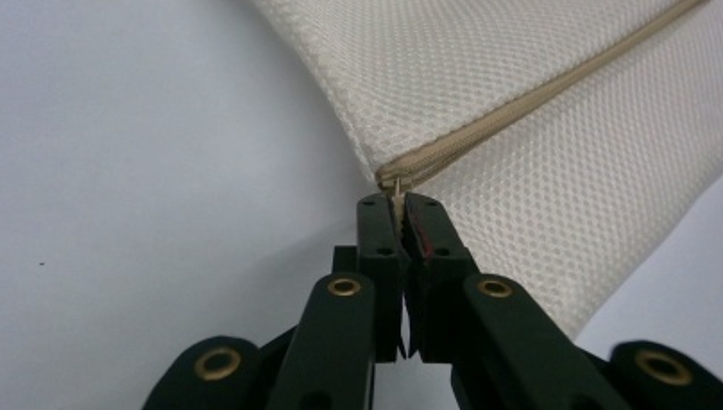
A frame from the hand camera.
**quick check: the point at (577, 72) or the point at (491, 197) closer to cam?**
point at (491, 197)

**Depth comparison between the point at (464, 401) and the point at (702, 335): which is farther?**
point at (702, 335)

**Of the point at (695, 217) and the point at (43, 342), which one is farther from the camera?**
point at (695, 217)

**The point at (238, 280) is how far from the camera, in cm?**
11.9

